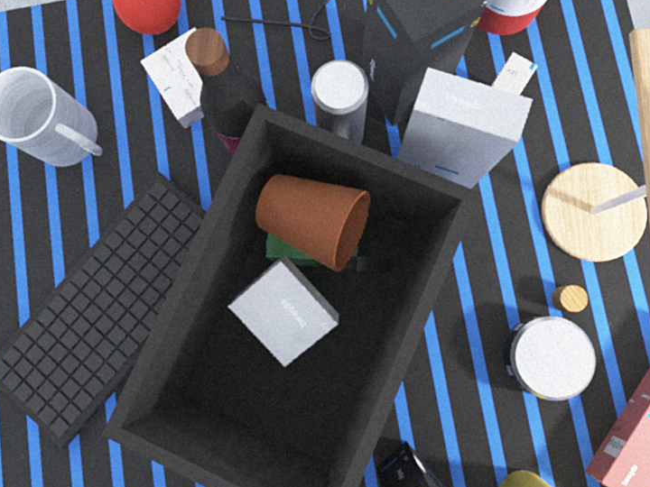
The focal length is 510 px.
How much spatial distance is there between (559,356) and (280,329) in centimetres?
28.7

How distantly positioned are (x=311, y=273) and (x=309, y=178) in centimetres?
10.8

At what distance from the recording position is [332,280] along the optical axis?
580mm

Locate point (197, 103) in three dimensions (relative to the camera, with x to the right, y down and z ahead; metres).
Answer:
(-0.147, -0.161, 0.586)

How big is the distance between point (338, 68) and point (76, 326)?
399 millimetres

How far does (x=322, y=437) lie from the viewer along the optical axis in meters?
0.558

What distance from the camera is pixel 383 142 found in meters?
0.603

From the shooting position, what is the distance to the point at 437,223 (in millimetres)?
526

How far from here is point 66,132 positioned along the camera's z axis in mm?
534

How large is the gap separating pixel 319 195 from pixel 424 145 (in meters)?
0.115

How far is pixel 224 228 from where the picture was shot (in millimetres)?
451

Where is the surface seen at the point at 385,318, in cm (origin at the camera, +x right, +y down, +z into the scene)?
(6.8, 8.4, 57.3)

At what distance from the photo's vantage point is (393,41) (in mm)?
458

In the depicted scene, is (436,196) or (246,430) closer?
(436,196)

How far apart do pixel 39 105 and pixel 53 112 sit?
10.5 cm

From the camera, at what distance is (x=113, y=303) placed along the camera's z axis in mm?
575

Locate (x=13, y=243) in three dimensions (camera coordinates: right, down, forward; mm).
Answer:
(-372, 0, 603)

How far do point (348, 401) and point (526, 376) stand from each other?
187 mm

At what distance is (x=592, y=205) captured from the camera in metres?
0.577
